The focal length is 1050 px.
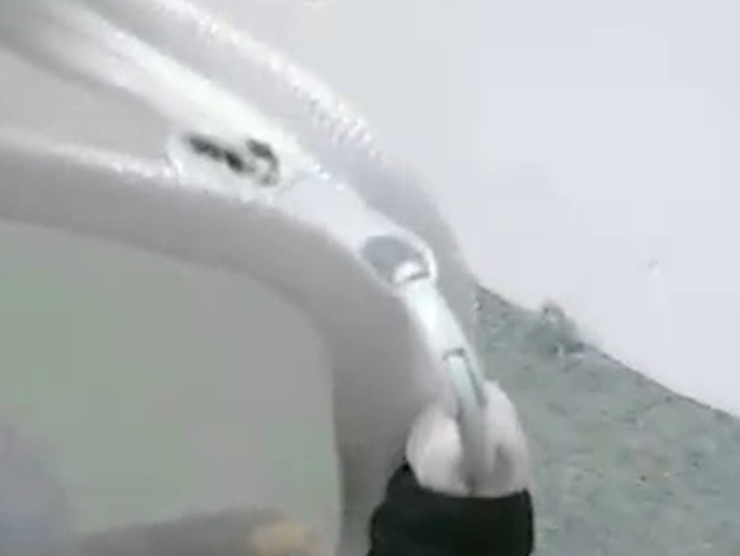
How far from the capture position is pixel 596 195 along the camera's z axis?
526 millimetres

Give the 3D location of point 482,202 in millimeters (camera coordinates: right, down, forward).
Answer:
(61, -41, 582)

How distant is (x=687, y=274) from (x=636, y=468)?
0.105 metres

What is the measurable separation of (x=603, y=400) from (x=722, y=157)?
4.73 inches

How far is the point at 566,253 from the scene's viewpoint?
1.782 ft

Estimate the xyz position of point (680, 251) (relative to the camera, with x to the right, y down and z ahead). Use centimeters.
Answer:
(14.5, -1.2, 49.5)

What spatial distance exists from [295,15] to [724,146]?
0.996ft

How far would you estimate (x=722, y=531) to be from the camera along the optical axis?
408mm

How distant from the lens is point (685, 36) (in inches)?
18.78

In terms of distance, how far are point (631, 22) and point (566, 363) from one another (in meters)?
0.160

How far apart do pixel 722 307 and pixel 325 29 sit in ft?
0.992

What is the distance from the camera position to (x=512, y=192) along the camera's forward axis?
0.566m

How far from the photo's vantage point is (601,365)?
20.17 inches

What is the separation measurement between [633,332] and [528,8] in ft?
0.554

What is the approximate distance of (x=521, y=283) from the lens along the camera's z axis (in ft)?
1.857

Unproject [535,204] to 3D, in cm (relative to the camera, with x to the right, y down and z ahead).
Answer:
(8.7, -3.8, 55.6)

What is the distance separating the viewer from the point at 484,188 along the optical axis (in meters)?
0.580

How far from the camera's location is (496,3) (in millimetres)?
553
